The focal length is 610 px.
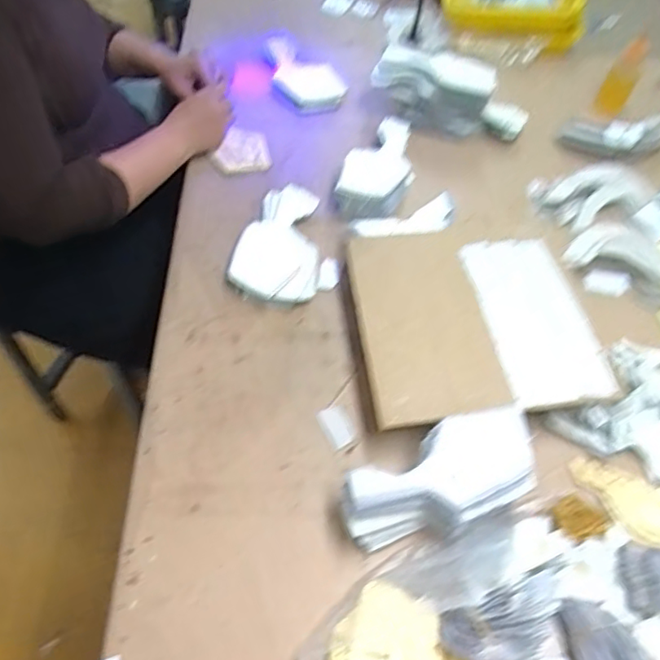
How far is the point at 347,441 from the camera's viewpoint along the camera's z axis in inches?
27.13

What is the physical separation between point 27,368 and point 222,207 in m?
0.832

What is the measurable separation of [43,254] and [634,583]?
0.805 m

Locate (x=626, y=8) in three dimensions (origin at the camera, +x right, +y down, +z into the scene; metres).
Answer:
(0.572, -0.621, 1.169)

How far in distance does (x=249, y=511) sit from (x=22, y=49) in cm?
61.9

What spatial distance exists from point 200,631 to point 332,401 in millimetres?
276

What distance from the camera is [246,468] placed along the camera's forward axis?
665mm

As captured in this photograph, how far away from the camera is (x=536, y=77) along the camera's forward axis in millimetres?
1068

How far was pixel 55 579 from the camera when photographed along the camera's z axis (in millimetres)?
1250

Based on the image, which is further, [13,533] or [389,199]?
[13,533]

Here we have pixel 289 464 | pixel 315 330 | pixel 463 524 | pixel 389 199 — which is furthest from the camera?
pixel 389 199

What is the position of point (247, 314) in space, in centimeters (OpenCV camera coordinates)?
(-10.5, -1.9, 76.8)

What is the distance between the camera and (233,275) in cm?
78.1

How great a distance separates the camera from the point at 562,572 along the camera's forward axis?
597mm

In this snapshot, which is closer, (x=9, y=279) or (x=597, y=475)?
(x=597, y=475)

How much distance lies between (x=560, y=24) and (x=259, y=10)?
0.552 meters

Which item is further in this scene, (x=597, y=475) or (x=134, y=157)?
(x=134, y=157)

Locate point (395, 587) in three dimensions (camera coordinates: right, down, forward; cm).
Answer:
(6.3, 24.5, 57.7)

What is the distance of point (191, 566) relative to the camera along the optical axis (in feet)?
2.009

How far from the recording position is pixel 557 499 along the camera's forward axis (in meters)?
0.657

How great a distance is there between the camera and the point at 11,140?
2.681 feet

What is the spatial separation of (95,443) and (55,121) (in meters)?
0.787

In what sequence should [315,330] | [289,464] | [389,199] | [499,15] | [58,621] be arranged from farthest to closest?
[58,621] > [499,15] > [389,199] > [315,330] > [289,464]
